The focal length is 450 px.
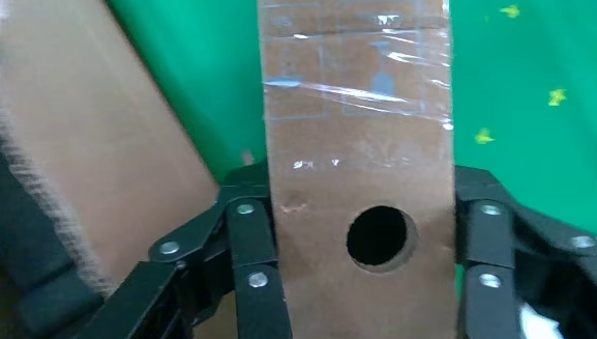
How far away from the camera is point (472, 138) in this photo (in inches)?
14.59

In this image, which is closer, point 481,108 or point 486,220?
point 486,220

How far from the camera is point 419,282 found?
0.128 metres

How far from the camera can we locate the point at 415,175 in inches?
4.88

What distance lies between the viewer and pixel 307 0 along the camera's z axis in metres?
0.118

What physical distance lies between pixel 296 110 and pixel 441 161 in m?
0.042

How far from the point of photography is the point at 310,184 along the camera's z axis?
125mm

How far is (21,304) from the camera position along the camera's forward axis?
390 mm

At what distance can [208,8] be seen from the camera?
32.7cm

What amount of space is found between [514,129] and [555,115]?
1.44 inches

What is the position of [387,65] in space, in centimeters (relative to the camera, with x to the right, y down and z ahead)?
(2.4, -2.8, 12.0)

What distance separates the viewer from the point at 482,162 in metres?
0.376

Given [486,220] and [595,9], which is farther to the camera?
[595,9]

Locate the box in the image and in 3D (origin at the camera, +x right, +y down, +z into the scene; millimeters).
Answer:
(355, 129), at (16, -11, 123)

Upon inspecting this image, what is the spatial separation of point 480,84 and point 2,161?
1.266 ft

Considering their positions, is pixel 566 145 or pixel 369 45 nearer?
pixel 369 45

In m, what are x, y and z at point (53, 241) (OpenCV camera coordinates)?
(-0.198, 0.057, 0.378)
